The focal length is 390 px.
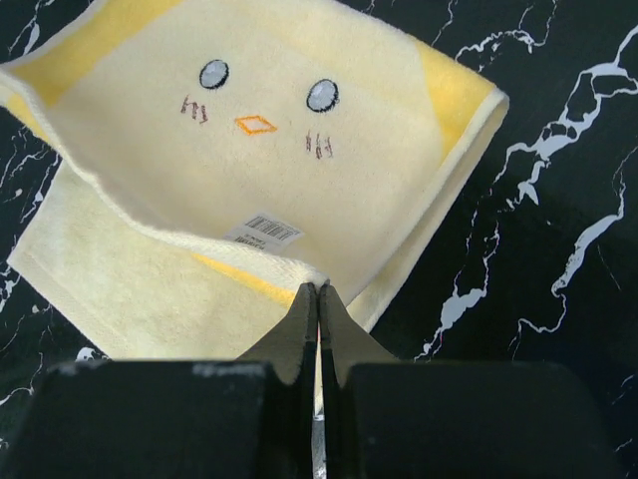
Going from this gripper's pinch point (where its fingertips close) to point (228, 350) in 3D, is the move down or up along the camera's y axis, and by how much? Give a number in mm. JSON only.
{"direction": "down", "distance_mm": 44}

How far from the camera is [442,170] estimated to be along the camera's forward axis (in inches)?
7.84

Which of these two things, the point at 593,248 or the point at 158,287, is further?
the point at 158,287

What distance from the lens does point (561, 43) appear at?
0.203 m

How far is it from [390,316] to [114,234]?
0.191m

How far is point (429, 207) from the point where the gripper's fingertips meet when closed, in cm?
8.6

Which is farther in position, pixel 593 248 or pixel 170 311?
pixel 170 311

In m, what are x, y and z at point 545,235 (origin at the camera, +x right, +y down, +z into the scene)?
(0.113, -0.004, 0.197)

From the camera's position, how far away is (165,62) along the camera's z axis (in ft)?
0.821

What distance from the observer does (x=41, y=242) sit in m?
0.281

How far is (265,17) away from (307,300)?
0.650ft

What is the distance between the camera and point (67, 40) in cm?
23.7

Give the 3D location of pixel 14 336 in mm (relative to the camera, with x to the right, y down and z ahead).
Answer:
(-225, 68, 282)

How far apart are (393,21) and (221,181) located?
138 millimetres

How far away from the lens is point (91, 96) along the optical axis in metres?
0.245

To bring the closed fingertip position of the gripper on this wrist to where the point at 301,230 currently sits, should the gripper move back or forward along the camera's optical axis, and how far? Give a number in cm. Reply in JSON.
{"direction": "forward", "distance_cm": 6.6}

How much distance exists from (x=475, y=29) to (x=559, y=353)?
178 mm

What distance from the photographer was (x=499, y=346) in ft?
0.649

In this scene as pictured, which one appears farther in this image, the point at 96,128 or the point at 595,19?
the point at 96,128

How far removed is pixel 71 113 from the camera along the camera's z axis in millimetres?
235

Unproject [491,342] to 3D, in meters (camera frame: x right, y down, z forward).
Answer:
(0.087, 0.051, 0.199)

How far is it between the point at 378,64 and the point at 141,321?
0.698ft

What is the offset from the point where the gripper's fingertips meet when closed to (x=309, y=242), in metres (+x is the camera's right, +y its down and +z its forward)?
(-0.005, -0.020, 0.061)

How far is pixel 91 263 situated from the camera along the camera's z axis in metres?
0.266

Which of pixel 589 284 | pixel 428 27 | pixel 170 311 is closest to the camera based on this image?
pixel 589 284

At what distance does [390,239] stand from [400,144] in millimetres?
53

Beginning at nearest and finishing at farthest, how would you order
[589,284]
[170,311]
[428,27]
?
[589,284]
[428,27]
[170,311]
